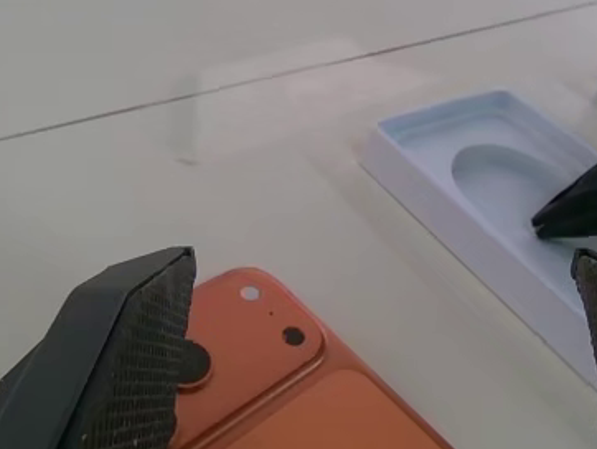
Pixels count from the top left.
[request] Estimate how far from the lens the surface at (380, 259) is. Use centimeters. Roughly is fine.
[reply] 25 cm
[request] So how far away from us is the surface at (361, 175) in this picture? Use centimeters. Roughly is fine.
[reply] 29 cm
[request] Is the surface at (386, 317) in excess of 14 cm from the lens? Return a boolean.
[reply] True
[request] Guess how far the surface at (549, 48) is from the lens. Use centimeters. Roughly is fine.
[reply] 43 cm
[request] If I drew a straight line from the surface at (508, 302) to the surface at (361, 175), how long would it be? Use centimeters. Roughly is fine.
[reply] 8 cm
